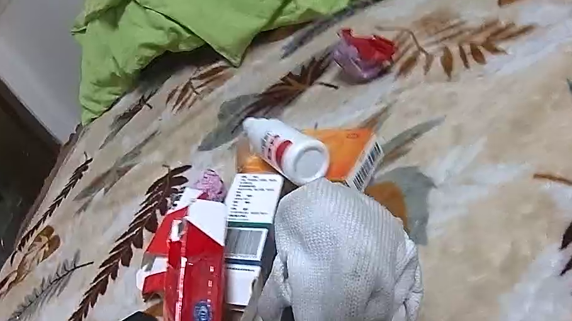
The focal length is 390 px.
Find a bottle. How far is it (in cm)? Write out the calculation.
Pixel: (284, 149)
Edges: (274, 168), (294, 128)
Size in pixels = √((294 − 274)² + (168 − 128)²) = 45 px
Actual size ≈ 2.8 cm
Distance from the camera = focal length × actual size ÷ size in pixels = 390 × 2.8 ÷ 45 = 24.3 cm
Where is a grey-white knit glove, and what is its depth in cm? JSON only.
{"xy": [341, 262], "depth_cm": 10.4}
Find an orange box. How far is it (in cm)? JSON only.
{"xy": [353, 149], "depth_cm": 24.5}
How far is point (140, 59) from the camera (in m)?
0.540
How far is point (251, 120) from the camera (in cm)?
29.1
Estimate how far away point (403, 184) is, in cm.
23.9
